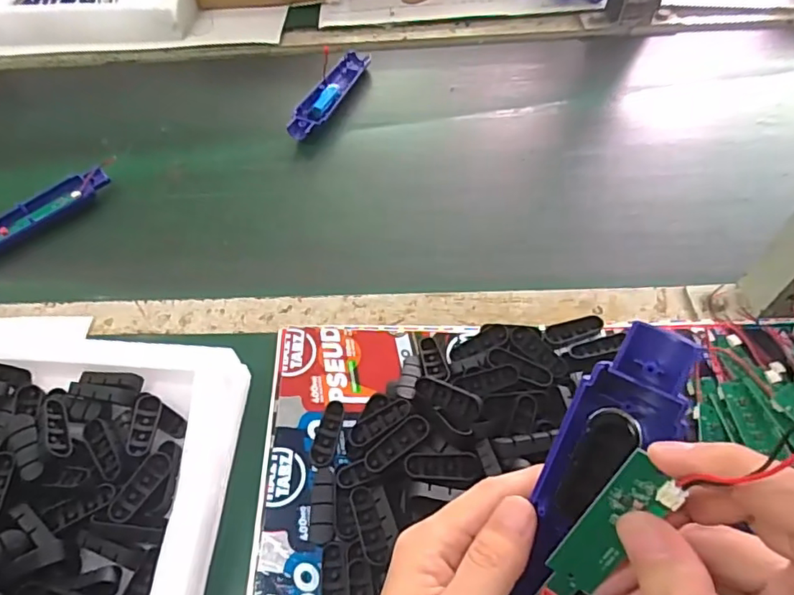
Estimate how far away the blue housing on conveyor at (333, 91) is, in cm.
65.5
